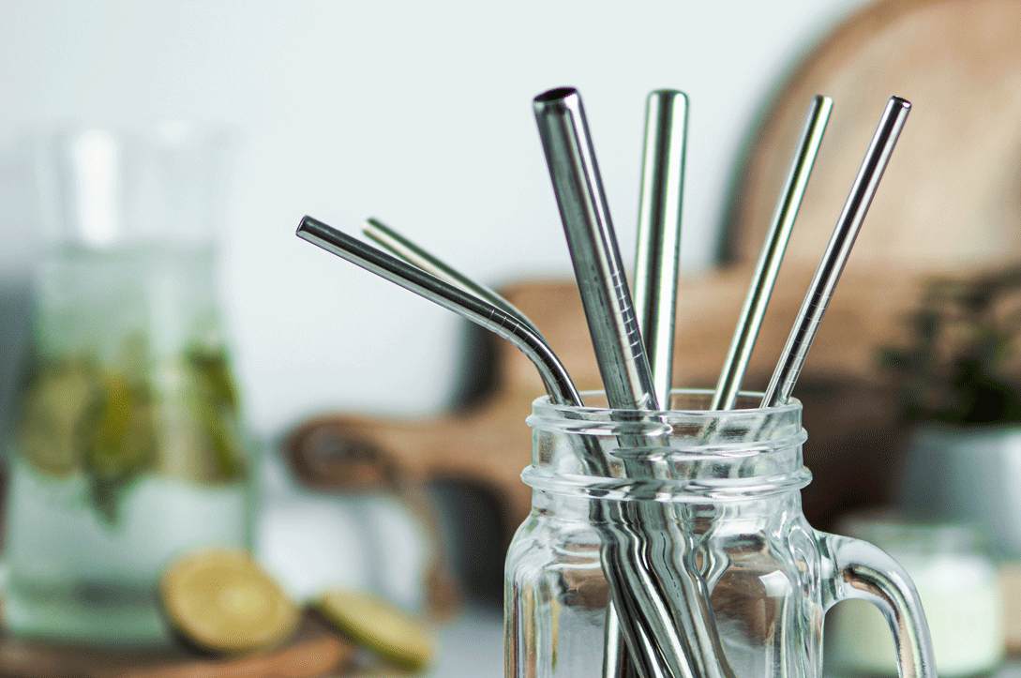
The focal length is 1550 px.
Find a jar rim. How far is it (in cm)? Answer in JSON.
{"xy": [668, 413], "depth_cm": 37.1}
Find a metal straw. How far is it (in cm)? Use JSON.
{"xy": [594, 249], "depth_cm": 35.1}
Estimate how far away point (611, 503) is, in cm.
38.2
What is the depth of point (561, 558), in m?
0.41
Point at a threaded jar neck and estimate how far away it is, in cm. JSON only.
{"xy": [667, 449], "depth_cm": 37.1}
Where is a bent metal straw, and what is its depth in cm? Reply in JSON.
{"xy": [457, 306], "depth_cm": 35.8}
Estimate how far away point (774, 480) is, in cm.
39.3
